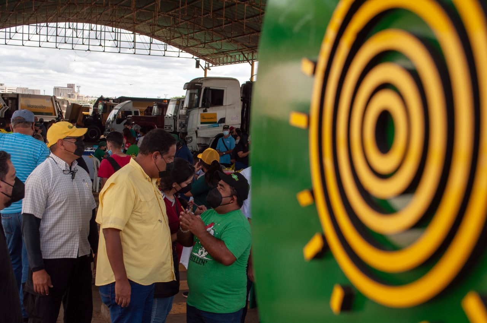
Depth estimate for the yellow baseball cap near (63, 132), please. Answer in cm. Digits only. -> 439.6
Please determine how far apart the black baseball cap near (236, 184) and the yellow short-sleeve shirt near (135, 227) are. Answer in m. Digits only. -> 0.661
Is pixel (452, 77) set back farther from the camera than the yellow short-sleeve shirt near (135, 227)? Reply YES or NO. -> NO
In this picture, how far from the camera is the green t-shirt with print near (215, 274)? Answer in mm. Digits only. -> 3935
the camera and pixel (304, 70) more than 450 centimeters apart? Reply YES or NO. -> NO
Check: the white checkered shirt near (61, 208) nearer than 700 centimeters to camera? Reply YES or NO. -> YES
